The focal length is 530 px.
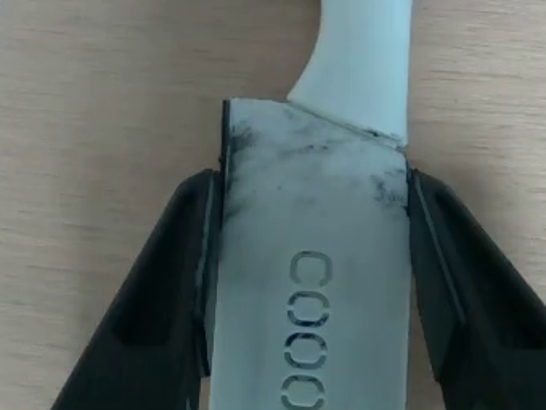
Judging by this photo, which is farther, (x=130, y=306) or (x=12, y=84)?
(x=12, y=84)

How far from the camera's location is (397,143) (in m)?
0.123

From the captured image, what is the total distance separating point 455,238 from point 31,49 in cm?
12.7

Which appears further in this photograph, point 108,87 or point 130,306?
point 108,87

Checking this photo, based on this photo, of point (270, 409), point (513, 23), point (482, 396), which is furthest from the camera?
point (513, 23)

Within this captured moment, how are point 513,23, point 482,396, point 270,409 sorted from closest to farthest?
point 482,396 → point 270,409 → point 513,23

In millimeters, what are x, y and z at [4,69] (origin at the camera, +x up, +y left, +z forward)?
(39, 77, 150)

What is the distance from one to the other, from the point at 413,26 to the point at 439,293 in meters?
0.087

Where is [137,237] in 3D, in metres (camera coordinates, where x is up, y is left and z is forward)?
(-0.009, 0.036, 0.140)

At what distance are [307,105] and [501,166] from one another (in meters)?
0.060

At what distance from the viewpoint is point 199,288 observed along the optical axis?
0.307ft

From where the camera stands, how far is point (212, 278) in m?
0.106

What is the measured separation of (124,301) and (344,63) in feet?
0.247

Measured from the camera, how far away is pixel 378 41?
12.8 cm

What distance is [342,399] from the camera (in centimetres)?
11.2

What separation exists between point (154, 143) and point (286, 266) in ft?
0.183

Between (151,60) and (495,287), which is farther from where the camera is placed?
(151,60)

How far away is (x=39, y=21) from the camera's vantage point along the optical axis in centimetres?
15.3

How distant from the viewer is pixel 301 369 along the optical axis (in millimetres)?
112

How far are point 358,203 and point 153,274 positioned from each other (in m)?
0.049

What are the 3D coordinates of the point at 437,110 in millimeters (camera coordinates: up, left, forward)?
(27, -46, 147)

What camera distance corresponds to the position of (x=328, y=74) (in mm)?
126

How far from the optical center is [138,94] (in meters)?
0.148
